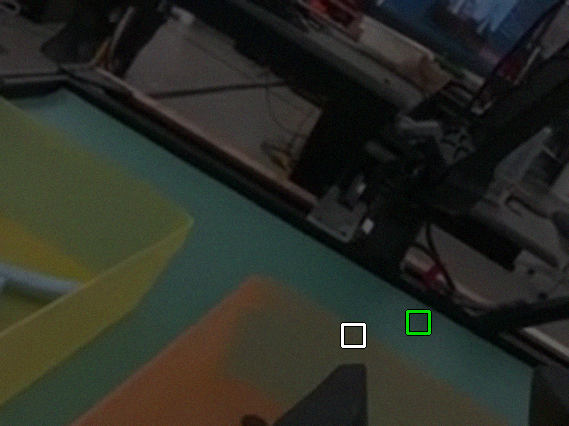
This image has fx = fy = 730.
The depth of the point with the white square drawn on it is 44 centimetres.
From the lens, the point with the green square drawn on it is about 74 centimetres away.
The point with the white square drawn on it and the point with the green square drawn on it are 32 centimetres apart.
